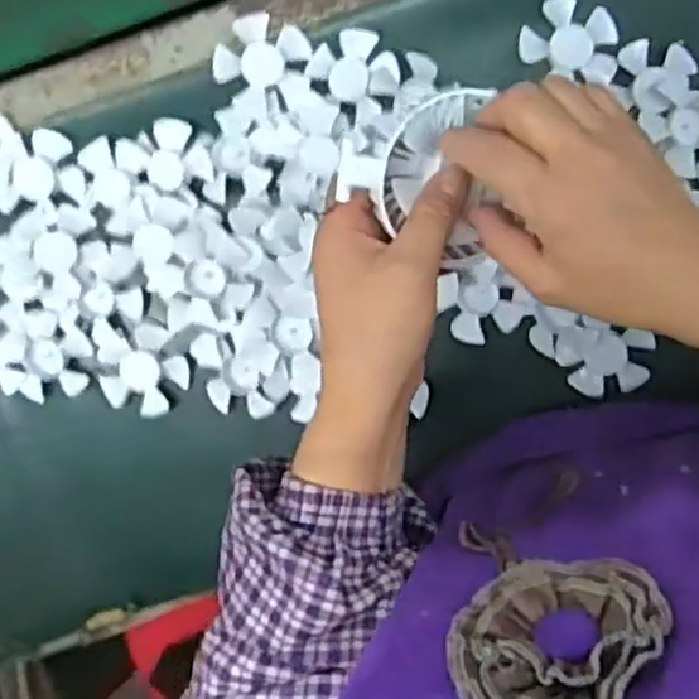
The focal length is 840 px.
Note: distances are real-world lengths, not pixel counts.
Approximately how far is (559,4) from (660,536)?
424 millimetres

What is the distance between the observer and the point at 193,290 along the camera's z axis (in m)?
0.676

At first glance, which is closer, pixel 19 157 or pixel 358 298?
pixel 358 298

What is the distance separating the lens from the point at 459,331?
655 mm

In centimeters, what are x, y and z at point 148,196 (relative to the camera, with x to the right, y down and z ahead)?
(-15.7, -12.2, 67.6)

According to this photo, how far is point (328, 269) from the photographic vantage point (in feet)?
1.345

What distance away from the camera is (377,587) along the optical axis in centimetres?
39.7

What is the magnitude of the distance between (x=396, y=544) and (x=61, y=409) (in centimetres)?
41.3

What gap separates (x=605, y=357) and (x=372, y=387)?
296 millimetres

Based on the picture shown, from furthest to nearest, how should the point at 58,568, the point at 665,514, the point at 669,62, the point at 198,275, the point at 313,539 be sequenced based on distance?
the point at 58,568
the point at 198,275
the point at 669,62
the point at 313,539
the point at 665,514

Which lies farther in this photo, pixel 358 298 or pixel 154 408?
pixel 154 408

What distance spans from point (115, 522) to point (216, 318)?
0.686ft

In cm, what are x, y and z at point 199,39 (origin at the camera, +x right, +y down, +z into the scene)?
(-11.7, -24.5, 66.3)

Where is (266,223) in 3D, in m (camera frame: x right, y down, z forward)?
(-0.063, -0.098, 0.657)

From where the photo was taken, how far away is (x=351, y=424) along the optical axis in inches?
15.95

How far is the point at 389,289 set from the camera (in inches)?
15.61

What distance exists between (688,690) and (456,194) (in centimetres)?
24.2

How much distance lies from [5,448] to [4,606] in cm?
14.6

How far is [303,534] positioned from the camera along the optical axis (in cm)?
39.8

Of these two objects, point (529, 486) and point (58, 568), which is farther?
point (58, 568)

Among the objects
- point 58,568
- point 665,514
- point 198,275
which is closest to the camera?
point 665,514

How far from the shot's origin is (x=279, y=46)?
64.5 centimetres

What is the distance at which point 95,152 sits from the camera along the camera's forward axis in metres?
0.682
